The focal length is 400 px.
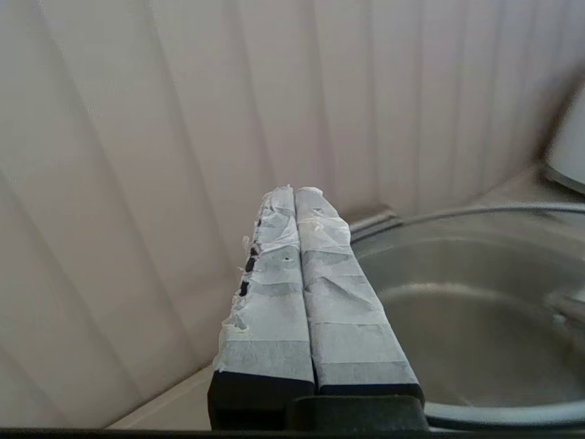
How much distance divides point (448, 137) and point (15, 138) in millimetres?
498

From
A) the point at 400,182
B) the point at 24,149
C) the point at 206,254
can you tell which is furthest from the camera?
the point at 400,182

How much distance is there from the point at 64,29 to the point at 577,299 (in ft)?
1.61

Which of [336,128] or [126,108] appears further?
[336,128]

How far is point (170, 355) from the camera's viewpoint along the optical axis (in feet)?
1.41

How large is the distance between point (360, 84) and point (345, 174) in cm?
10.2

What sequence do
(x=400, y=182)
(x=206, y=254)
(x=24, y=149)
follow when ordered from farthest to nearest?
1. (x=400, y=182)
2. (x=206, y=254)
3. (x=24, y=149)

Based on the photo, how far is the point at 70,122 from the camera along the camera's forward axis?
283 millimetres

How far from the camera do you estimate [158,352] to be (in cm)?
41.7

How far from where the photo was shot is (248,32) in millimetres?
337

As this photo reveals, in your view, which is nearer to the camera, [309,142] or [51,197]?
[51,197]

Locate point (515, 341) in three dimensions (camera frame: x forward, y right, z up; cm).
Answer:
(43.0, 23.4, -12.9)

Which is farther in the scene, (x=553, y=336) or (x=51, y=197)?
(x=553, y=336)

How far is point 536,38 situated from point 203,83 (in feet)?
1.61

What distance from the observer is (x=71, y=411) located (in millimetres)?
380

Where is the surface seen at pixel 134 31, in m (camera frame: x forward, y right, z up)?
(0.286, -0.118, 0.141)

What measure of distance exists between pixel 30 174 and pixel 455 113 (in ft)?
1.62

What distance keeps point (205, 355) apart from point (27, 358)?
0.19 meters

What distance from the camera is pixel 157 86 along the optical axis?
0.31 meters

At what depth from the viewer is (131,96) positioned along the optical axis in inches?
11.89

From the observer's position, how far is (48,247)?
307 millimetres

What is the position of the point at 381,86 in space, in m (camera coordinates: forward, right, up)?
(0.451, 0.099, 0.149)

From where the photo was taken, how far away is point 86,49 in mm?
271
